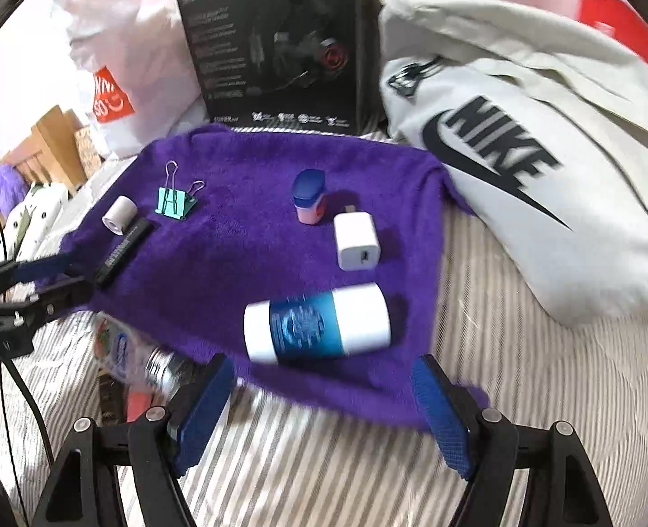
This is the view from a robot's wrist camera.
From the viewpoint of this photo, the point at (460, 356) is 6.2 inches away.
From the viewpoint of this photo, the point at (397, 205) is 8.6 inches away.
From the viewpoint of this photo, the point at (444, 307) is 7.0 inches away.
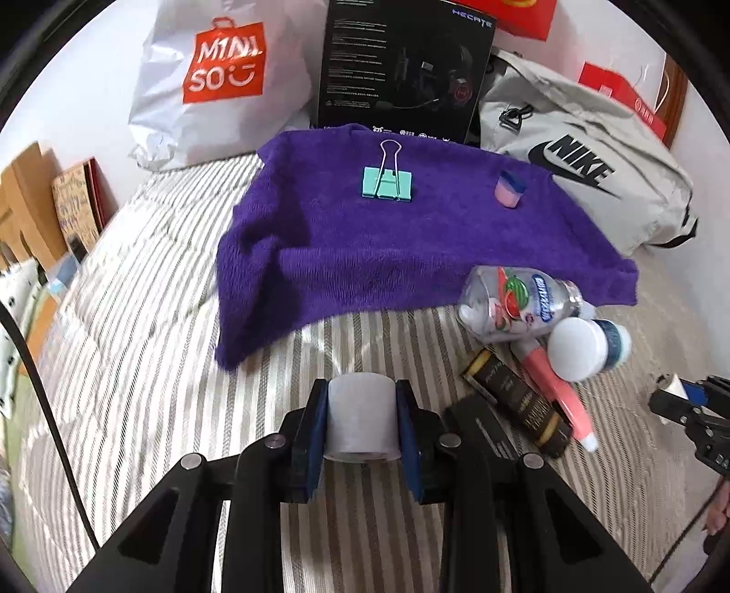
From the viewpoint of this photo, the point at (218, 400) is 4.6 inches away.
From the viewpoint of this photo, the point at (366, 235) is 7.5 inches away.
From the viewpoint of this photo, the point at (507, 117) is 10.8 inches away.
